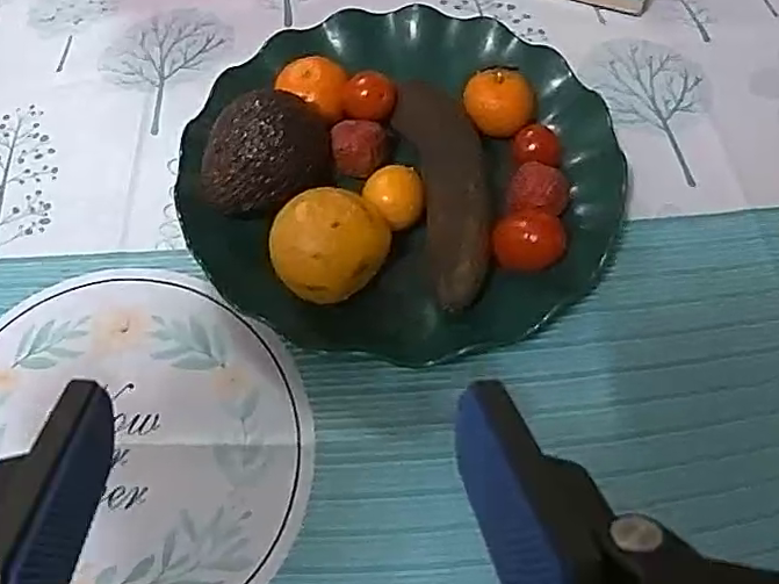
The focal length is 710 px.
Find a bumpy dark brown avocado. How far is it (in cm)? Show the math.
Pixel: (265, 150)
Edge pixels: (265, 87), (265, 217)
Size in the image = 217 - 87 = 130 px
True size: about 6.6 cm
Distance from the camera = focal length * true size / size in the image = 710 * 6.6 / 130 = 36.0 cm
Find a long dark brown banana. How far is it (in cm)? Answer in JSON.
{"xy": [451, 199], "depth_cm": 33.2}
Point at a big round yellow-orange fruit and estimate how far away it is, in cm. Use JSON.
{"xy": [329, 244], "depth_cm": 31.1}
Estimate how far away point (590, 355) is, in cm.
31.0
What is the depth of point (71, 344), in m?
0.355
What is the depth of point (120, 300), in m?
0.367
